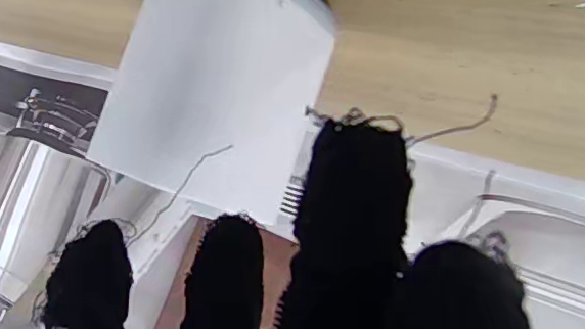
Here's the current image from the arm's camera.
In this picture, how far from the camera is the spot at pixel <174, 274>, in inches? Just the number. 27.4
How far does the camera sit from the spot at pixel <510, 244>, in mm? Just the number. 554
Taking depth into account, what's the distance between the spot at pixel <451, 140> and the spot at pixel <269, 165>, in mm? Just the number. 304
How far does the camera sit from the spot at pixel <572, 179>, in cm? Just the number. 53.9
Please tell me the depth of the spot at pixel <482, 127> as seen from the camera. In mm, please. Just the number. 457
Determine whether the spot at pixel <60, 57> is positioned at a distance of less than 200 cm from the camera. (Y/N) Y
